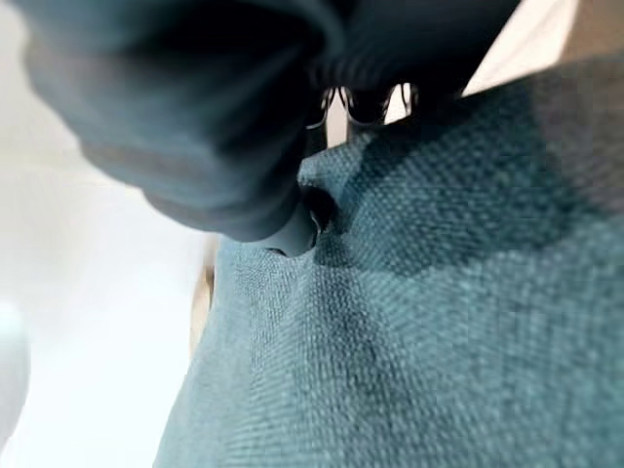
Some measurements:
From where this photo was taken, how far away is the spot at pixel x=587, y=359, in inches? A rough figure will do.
Close to 2 inches.
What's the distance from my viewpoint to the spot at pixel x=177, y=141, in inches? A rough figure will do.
I'd estimate 2 inches.
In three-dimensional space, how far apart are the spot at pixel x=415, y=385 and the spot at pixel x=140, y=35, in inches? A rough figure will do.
Looks like 3 inches.
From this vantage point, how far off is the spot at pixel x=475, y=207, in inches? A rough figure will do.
The camera is 3 inches from the spot at pixel x=475, y=207.
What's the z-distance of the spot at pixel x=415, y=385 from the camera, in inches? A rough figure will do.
Close to 3 inches.
